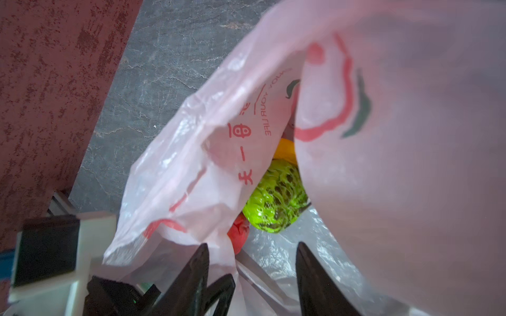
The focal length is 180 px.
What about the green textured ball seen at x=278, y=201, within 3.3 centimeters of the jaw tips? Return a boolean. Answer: false
